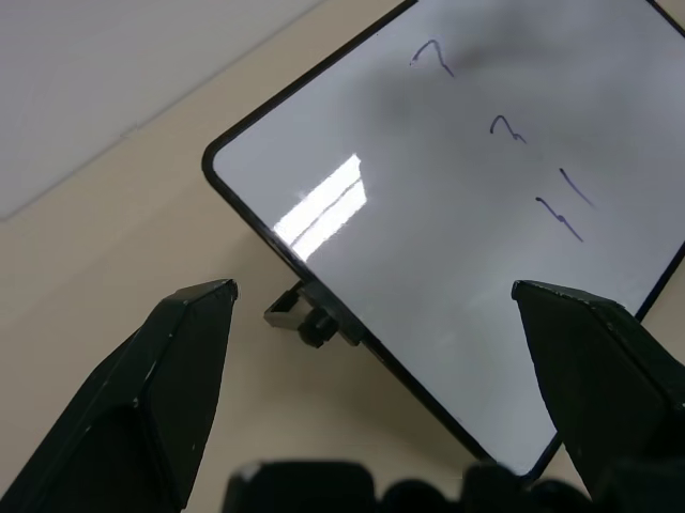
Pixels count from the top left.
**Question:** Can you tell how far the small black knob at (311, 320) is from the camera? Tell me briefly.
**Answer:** Looks like 14.0cm.

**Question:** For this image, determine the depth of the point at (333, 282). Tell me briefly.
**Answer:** It's about 14.6cm away.

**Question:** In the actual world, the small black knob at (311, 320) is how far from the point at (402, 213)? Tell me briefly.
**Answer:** My estimate is 5.3cm.

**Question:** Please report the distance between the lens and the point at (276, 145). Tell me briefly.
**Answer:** Around 15.3cm.

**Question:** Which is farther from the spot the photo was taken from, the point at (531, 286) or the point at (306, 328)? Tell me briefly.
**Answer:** I'd go with the point at (306, 328).

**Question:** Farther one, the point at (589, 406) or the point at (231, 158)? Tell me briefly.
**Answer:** Looks like the point at (231, 158).

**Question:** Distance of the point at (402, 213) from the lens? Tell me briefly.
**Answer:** 15.8cm.

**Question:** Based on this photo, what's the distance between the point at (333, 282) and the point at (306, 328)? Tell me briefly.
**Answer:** 1.8cm

